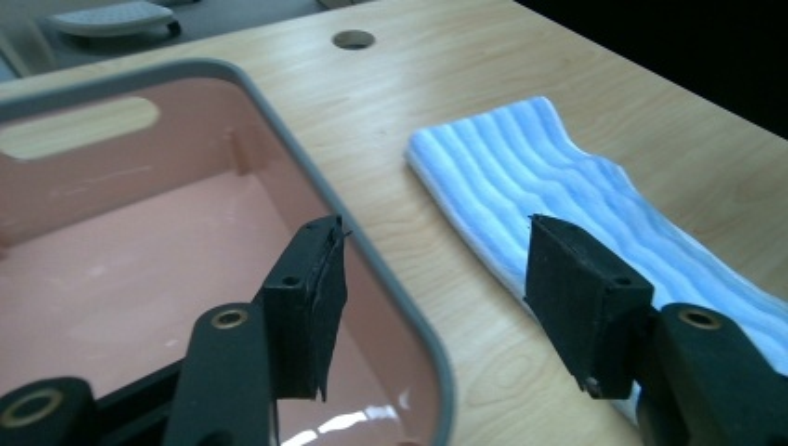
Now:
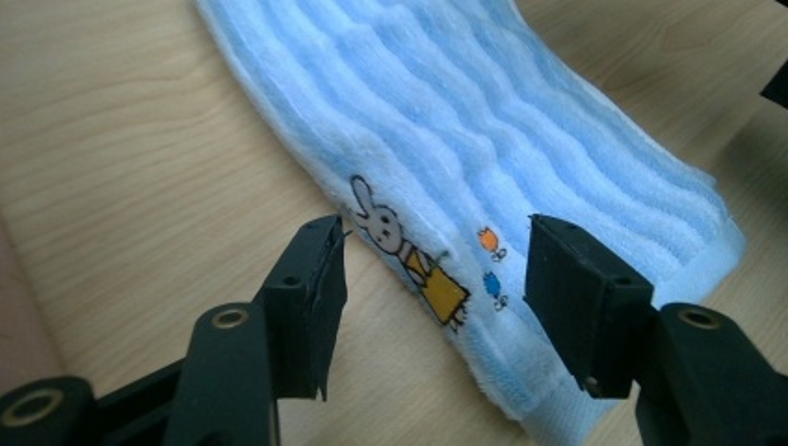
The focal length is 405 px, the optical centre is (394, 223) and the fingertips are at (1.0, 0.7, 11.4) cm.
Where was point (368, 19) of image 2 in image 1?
[535, 190]
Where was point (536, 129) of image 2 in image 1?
[653, 266]
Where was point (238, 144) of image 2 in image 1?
[456, 266]
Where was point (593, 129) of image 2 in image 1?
[694, 267]
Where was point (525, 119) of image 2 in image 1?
[645, 259]
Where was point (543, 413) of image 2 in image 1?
out of view
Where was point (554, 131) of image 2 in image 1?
[666, 267]
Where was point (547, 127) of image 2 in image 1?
[661, 265]
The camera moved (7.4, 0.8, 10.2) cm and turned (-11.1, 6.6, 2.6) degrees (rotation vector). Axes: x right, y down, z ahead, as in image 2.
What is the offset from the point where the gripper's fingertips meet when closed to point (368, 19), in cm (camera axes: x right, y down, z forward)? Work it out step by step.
In image 1: (535, 190)
Lens distortion: small
Without the rotation = (535, 190) rotated by (11.1, -6.6, -2.6) degrees = (485, 106)
Disparity in x = 485 − 368 = 117 px
Pixels from centre = 485 − 394 = 91 px
Depth = (focal length × move right − pixels from centre × move ahead) ÷ disparity = (405 × 7.4 − 91 × 10.2) ÷ 117 = (2997 − 928.2) ÷ 117 = 2068.8 ÷ 117 = 17.7 cm
Right of the camera = (x − centre x) × depth ÷ focal length = (368 − 394) × 17.7 ÷ 405 = -1.1 cm
Down from the camera = (y − centre y) × depth ÷ focal length = (19 − 223) × 17.7 ÷ 405 = -8.9 cm
From the fingertips = (right, down, depth) − fingertips = (-1.1, -8.9, 17.7) − (1.0, 0.7, 11.4) = (-2.1, -9.6, 6.3) cm
Is that point where the fingertips would close? no
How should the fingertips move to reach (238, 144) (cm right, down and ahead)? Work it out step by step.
In image 1: (456, 266)
Lens distortion: small
Without the rotation = (456, 266) rotated by (11.1, -6.6, -2.6) degrees = (409, 185)
Disparity in x = 409 − 238 = 171 px
Pixels from centre = 409 − 394 = 15 px
Depth = (focal length × move right − pixels from centre × move ahead) ÷ disparity = (405 × 7.4 − 15 × 10.2) ÷ 171 = (2997 − 153) ÷ 171 = 2844 ÷ 171 = 16.6 cm
Right of the camera = (x − centre x) × depth ÷ focal length = (238 − 394) × 16.6 ÷ 405 = -6.4 cm
Down from the camera = (y − centre y) × depth ÷ focal length = (144 − 223) × 16.6 ÷ 405 = -3.2 cm
From the fingertips = (right, down, depth) − fingertips = (-6.4, -3.2, 16.6) − (1.0, 0.7, 11.4) = (-7.4, -3.9, 5.2) cm
Is that point where the fingertips would close? no
